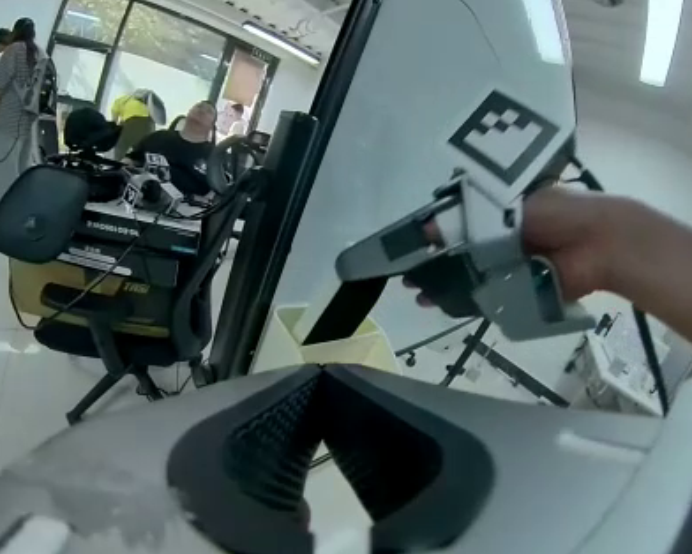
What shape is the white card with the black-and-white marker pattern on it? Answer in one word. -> Square
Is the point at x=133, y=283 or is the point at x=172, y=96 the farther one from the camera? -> Farther: the point at x=172, y=96
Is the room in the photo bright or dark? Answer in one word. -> Bright
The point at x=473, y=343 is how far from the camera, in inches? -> Roughly 47.2 inches.
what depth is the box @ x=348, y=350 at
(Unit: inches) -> Roughly 10.2 inches from the viewpoint.
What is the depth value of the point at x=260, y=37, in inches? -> Maybe 99.8 inches.
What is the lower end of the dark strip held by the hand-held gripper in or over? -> It is at the opening of the pale yellow container.
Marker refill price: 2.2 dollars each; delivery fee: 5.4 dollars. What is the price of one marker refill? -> One marker refill costs 2.2 dollars.
